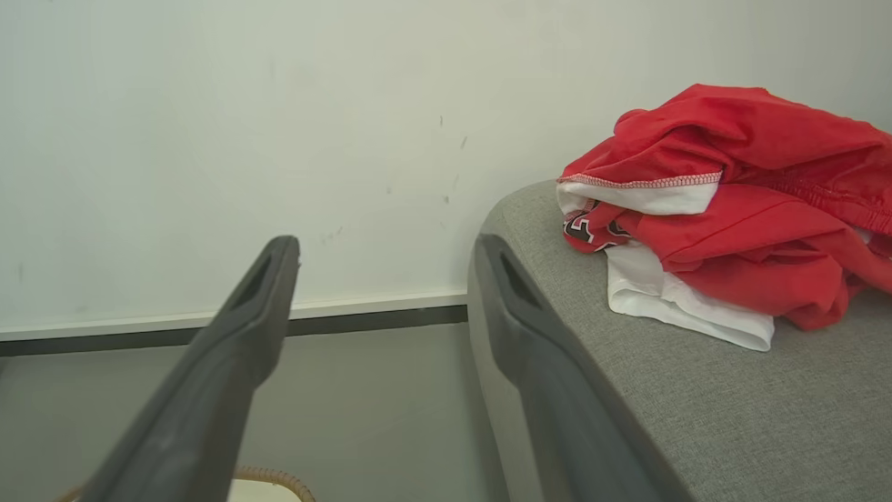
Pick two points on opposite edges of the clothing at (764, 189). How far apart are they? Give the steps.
True size ≈ 12.7 cm
Edge pixels: (727, 301), (794, 104)
Apparent size = √((794 − 727)² + (301 − 104)²) = 208 px
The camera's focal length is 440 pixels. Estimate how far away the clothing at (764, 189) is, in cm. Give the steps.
Depth = focal length × true size ÷ apparent size = 440 × 12.7 ÷ 208 = 26.9 cm
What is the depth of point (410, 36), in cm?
58.2
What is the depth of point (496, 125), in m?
0.64
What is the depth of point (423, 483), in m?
0.56
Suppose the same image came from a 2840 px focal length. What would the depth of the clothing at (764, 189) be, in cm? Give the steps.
Depth = focal length × true size ÷ apparent size = 2840 × 12.7 ÷ 208 = 173.4 cm
